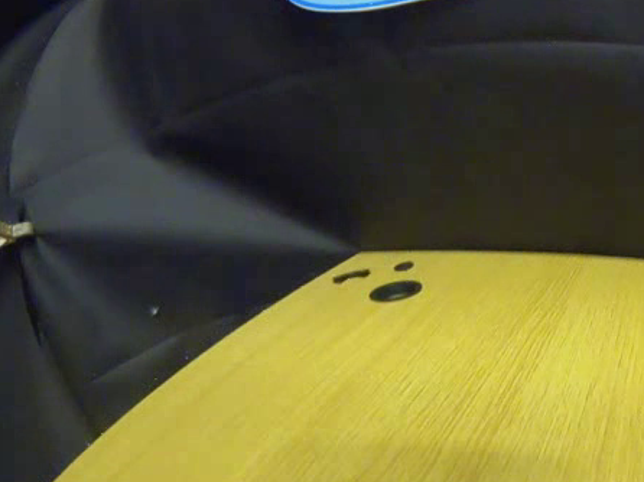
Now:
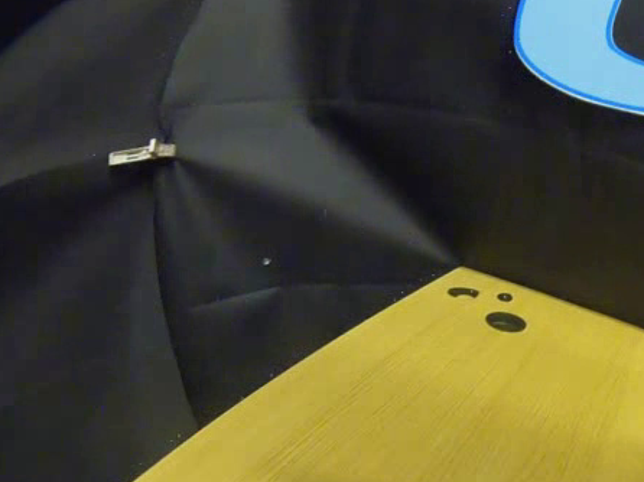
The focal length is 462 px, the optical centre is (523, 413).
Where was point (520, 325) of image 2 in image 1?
[414, 290]
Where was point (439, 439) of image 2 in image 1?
[253, 461]
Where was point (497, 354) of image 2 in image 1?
[371, 329]
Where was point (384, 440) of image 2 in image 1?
[189, 478]
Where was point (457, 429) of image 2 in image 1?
[281, 441]
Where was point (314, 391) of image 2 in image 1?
[142, 434]
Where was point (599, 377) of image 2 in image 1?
[516, 321]
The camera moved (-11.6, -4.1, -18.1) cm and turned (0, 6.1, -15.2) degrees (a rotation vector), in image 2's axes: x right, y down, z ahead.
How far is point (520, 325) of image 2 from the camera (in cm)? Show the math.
In image 1: (414, 290)
Lens distortion: too large to triangulate
Estimated depth ≈ 62.7 cm
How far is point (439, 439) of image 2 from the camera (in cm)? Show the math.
In image 1: (253, 461)
Lens distortion: too large to triangulate
Estimated depth ≈ 40.6 cm
